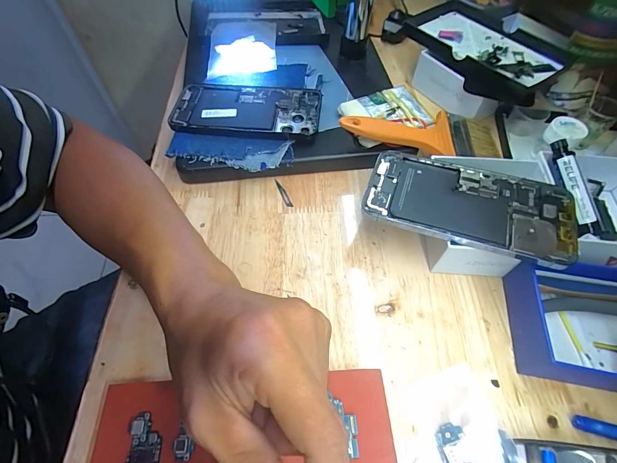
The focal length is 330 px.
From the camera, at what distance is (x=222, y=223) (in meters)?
0.314

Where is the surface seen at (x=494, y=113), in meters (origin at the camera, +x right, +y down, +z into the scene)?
(0.221, -0.141, 0.387)

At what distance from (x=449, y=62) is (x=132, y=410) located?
0.449 m

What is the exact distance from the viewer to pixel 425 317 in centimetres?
26.8

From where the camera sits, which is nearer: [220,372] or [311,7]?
[220,372]

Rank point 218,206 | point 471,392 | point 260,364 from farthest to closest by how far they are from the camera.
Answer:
point 218,206 → point 471,392 → point 260,364

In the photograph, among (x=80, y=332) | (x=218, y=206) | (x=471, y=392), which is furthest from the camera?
(x=80, y=332)

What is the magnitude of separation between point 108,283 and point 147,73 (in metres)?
0.533

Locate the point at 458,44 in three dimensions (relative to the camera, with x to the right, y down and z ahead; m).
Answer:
(0.178, -0.222, 0.385)

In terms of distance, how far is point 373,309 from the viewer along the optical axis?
27.2 cm

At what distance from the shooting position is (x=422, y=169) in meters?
0.287

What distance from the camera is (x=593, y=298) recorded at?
0.854 ft

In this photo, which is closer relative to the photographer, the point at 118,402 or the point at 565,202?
the point at 118,402

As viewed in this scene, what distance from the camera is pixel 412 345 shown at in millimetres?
256

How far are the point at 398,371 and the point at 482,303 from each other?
0.095 meters

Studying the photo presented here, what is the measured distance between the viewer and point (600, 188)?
32.1cm

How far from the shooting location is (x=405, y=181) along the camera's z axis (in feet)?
0.919

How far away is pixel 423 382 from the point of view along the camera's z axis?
23.7cm

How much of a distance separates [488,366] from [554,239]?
0.107 meters

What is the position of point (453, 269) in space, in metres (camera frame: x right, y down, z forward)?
(0.126, 0.033, 0.283)

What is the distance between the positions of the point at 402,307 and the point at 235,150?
22.0cm

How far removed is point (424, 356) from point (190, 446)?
0.576 feet

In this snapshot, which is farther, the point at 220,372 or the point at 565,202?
the point at 565,202
